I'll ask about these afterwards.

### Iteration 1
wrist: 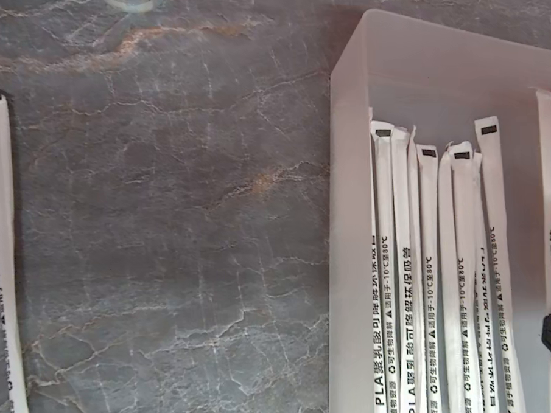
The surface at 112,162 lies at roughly 23.9cm from the camera.
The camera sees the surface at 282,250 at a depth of 24.5cm.
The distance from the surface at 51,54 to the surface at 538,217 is 33.5cm.
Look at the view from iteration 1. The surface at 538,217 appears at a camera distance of 28.7cm.
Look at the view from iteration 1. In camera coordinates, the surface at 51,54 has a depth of 24.7cm.

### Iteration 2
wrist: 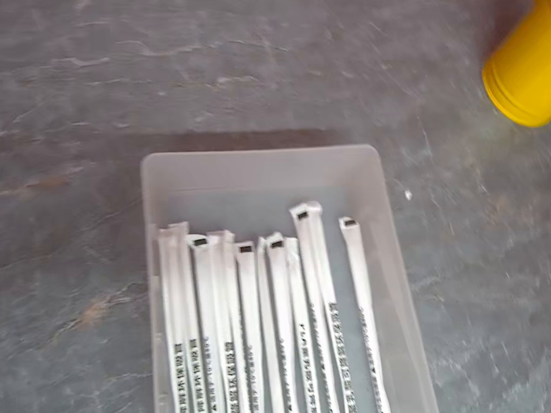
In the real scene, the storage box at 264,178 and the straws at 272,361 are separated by 13.2cm, point to point.
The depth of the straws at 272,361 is 29.2cm.

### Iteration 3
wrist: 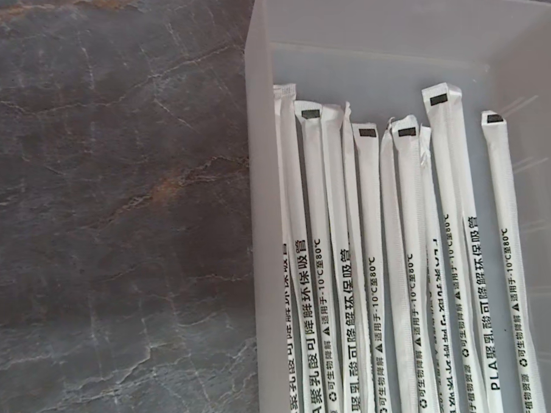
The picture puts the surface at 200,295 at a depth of 20.6cm.
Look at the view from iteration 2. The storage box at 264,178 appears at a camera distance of 33.4cm.
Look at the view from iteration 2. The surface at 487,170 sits 39.8cm from the camera.
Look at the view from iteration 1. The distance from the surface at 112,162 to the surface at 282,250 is 10.8cm.
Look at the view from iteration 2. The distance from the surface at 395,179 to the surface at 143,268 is 23.0cm.
